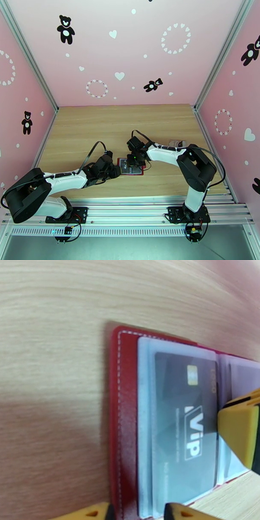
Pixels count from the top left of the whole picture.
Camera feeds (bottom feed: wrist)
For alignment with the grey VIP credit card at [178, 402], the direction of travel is right.
